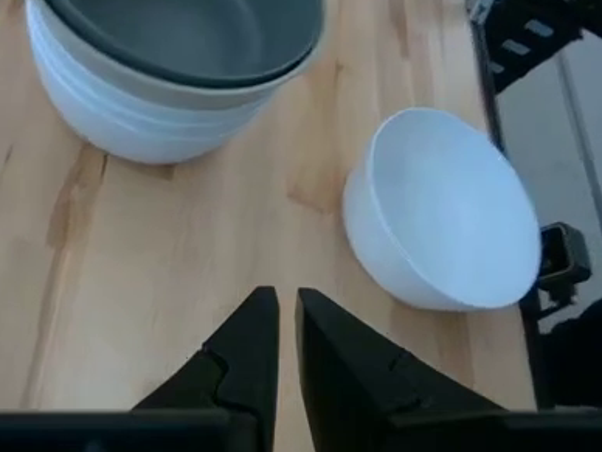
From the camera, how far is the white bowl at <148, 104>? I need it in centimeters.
approx. 23.1 cm
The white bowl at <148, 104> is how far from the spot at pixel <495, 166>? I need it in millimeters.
approx. 300 mm
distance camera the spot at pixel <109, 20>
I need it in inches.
approx. 11.2 in
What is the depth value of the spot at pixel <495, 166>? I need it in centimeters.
approx. 42.5 cm
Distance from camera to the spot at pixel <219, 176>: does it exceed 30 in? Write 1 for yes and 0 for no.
0
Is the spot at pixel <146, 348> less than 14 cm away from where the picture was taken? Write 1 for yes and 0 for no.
0
